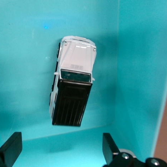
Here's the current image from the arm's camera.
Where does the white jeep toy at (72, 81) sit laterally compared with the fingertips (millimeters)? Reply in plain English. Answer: Best guess: 11 mm to the right.
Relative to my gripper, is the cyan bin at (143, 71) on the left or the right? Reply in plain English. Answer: Easy: right.
